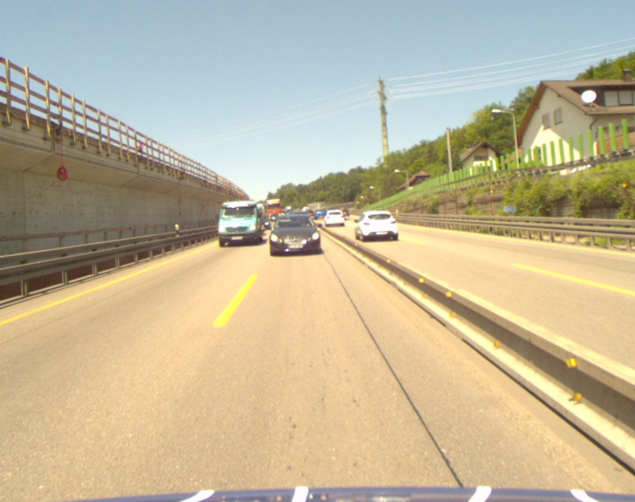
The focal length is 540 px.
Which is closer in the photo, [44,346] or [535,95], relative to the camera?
[44,346]

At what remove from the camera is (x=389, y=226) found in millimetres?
23777

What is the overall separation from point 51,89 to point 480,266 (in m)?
14.8

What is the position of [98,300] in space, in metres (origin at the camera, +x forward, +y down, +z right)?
(11.14, 1.00, -4.58)

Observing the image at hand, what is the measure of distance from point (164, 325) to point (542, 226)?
17.2 metres

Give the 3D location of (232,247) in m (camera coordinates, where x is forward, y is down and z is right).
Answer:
(26.82, -0.23, -4.33)

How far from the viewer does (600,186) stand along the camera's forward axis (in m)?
19.8

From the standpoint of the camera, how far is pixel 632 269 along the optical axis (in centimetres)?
1273

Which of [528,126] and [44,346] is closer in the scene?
[44,346]

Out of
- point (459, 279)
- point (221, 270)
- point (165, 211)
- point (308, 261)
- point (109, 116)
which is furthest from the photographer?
point (165, 211)

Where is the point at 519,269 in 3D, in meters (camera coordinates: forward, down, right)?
(13.58, 0.42, 4.97)

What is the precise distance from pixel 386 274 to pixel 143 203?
2366 cm

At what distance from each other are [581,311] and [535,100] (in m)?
47.4

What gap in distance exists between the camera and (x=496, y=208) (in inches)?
1164

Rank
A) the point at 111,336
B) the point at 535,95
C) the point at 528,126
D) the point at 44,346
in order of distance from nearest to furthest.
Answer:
1. the point at 44,346
2. the point at 111,336
3. the point at 535,95
4. the point at 528,126

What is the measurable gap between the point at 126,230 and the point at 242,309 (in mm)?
16441

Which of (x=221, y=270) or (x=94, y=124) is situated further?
(x=94, y=124)

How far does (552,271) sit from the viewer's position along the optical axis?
12834 millimetres

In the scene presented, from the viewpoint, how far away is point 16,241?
14.4 m

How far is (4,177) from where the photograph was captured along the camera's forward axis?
55.0 ft

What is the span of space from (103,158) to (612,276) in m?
19.6

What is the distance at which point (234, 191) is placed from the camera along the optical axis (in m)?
72.2

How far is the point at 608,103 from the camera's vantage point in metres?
43.2
